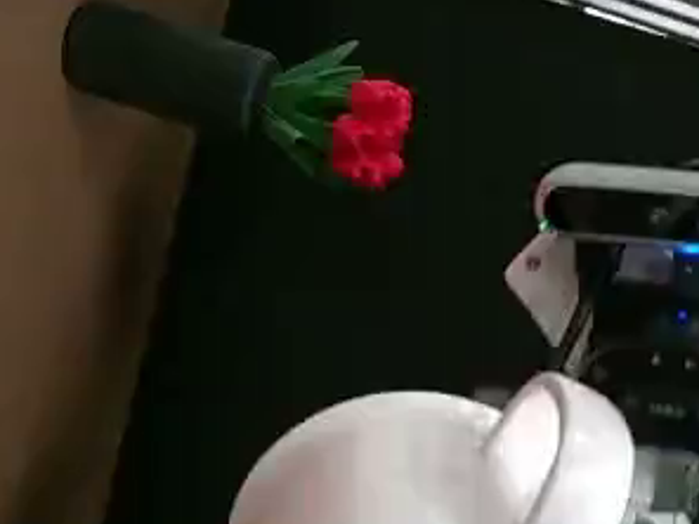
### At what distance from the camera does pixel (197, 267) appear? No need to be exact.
Roughly 54 inches.

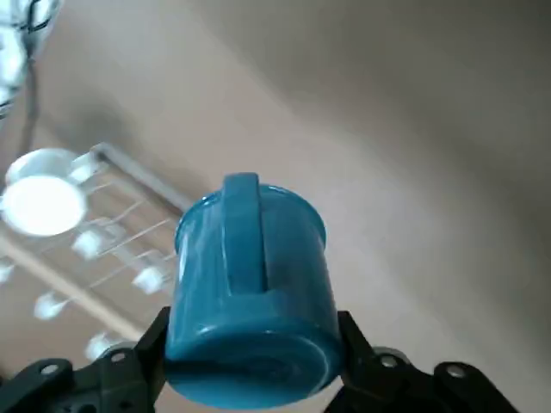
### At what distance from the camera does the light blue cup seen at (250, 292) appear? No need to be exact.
Roughly 4 inches.

